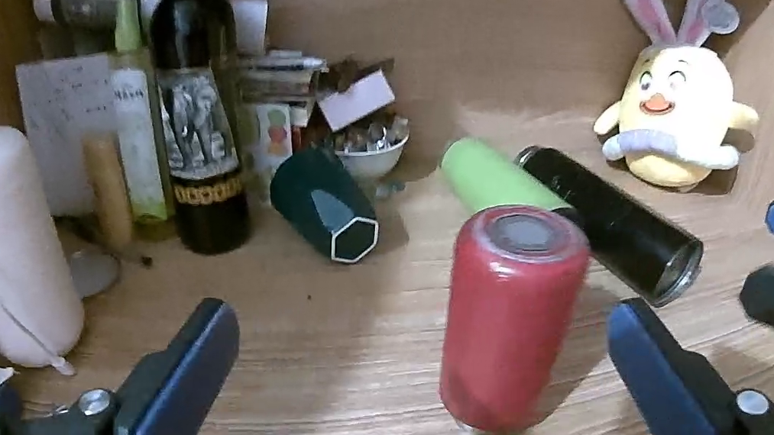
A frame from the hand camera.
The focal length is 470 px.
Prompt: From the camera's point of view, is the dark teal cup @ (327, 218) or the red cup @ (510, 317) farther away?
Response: The dark teal cup is the farther one.

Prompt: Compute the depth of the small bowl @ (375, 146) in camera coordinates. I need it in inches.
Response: It's about 18.3 in away.

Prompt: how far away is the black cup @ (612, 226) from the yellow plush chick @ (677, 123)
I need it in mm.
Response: Around 204 mm.

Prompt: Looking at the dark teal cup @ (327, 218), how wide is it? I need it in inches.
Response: About 2.5 in.

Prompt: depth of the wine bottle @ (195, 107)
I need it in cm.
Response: That's 31.3 cm.

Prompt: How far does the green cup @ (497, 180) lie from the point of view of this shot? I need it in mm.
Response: It's 404 mm away.

